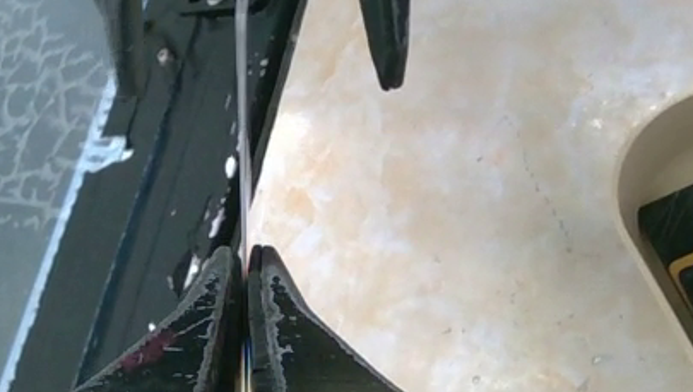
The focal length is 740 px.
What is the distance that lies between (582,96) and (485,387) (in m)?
0.127

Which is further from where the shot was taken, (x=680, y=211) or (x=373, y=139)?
(x=373, y=139)

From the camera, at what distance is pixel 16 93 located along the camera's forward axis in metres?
0.520

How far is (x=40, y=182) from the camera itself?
0.468 m

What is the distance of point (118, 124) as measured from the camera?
45.0 centimetres

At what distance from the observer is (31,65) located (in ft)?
1.722

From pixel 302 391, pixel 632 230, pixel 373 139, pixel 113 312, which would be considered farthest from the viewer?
pixel 113 312

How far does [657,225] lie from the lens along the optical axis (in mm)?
273

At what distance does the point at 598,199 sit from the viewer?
302 mm

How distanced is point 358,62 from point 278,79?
0.051m

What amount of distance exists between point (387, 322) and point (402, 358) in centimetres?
1.7

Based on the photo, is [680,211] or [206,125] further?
[206,125]

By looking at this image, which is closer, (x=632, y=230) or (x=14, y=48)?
(x=632, y=230)

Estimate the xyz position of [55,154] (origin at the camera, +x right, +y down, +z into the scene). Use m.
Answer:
(-0.192, -0.027, 0.470)

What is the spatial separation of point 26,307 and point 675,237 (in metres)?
0.350

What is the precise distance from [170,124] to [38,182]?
109mm

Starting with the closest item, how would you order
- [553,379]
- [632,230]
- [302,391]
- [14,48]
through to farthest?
[302,391] < [632,230] < [553,379] < [14,48]

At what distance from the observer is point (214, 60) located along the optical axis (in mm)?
435

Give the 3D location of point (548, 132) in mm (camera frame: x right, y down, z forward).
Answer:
(84, -27, 322)

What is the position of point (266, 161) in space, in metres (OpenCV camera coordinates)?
(-0.044, -0.018, 0.391)

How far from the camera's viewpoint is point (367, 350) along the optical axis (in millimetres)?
326

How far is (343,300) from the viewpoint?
340 millimetres

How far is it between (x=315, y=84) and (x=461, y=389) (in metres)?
0.176
